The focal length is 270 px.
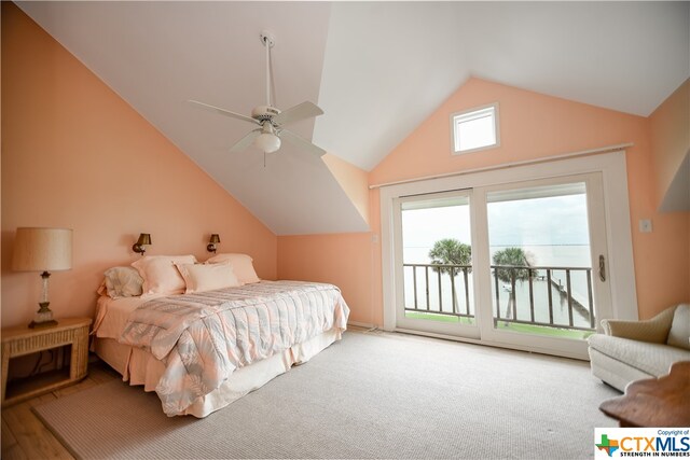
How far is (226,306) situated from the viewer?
84.5 inches

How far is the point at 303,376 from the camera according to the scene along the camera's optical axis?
97.0 inches

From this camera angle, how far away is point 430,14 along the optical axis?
7.47ft

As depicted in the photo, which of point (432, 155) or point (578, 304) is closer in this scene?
point (578, 304)

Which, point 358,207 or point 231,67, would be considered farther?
point 358,207

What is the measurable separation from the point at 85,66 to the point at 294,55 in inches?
97.2

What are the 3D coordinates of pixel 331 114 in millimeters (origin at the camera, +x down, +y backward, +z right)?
(-1172, -2752, -137)

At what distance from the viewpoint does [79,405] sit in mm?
1998

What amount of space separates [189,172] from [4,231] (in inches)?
71.6

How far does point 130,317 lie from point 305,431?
170 cm

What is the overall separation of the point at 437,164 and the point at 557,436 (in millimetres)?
2813

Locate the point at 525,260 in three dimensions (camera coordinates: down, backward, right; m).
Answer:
(0.34, -3.03, 2.02)

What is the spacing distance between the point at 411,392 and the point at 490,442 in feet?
2.12

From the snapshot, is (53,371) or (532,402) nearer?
(532,402)

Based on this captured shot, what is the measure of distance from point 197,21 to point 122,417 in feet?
10.0

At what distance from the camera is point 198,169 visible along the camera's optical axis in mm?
3912

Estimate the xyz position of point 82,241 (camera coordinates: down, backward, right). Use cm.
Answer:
(12, -277, -269)

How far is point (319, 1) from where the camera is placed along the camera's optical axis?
189cm

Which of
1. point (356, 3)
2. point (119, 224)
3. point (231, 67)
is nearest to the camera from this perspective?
point (356, 3)

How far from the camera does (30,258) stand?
2152 millimetres

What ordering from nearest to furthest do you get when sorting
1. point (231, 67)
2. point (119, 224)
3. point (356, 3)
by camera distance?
point (356, 3) < point (231, 67) < point (119, 224)

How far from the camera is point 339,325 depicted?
3.24m

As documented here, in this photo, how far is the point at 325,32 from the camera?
2043 mm
